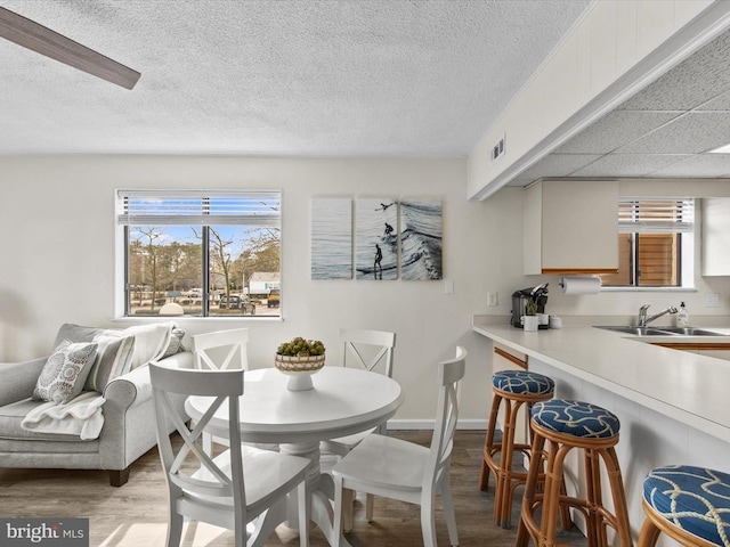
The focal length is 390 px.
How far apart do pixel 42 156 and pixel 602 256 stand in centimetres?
472

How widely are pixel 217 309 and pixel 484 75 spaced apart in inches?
111

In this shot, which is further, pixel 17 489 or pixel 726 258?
pixel 726 258

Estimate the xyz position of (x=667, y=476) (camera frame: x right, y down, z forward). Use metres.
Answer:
(0.81, 0.54, 1.04)

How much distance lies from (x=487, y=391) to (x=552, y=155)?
2011 millimetres

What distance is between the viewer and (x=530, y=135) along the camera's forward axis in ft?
6.68

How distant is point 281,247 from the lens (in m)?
3.37

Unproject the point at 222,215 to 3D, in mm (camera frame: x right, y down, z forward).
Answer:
(-1249, -507, 3414)

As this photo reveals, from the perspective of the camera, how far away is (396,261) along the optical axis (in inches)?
132

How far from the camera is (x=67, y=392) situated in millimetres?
2479

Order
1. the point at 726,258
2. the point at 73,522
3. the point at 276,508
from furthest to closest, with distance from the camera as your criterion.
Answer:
the point at 726,258 > the point at 73,522 > the point at 276,508

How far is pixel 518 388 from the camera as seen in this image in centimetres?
209

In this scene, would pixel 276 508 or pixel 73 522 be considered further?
pixel 73 522

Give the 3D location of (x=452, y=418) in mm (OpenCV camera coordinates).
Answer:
(384, 640, 1707)

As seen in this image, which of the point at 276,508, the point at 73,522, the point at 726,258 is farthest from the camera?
the point at 726,258

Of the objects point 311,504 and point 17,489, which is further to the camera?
point 17,489

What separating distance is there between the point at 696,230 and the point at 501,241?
5.32 ft

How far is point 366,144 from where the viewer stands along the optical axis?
10.1 ft

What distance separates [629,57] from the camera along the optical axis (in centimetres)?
125

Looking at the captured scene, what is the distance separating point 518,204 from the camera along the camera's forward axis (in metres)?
3.36

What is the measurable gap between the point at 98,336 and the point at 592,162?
12.1 feet

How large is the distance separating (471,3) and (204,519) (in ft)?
7.34

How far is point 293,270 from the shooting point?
3367mm
